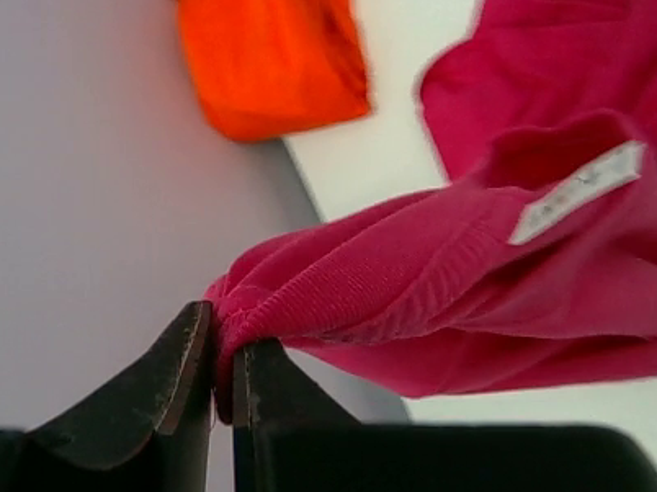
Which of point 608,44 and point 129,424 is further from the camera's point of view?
point 608,44

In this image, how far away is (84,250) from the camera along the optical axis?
0.450 metres

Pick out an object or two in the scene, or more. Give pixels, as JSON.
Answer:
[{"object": "crumpled magenta shirt", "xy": [518, 283]}]

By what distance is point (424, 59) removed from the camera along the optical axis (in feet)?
1.659

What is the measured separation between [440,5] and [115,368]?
0.357 meters

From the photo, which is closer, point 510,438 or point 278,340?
point 510,438

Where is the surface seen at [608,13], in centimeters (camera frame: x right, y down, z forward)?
(16.0, -13.4, 38.7)

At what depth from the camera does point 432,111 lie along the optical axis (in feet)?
1.535

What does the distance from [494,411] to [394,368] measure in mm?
315

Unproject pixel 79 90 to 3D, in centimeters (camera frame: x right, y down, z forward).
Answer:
(-20.7, -12.9, 51.0)

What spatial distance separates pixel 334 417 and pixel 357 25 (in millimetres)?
503

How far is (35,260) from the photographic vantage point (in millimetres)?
420

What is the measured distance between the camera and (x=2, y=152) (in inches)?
17.23

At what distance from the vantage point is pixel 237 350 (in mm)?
115

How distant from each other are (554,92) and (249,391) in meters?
0.365

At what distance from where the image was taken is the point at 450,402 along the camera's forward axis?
52.7 cm

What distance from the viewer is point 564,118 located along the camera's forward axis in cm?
39.9
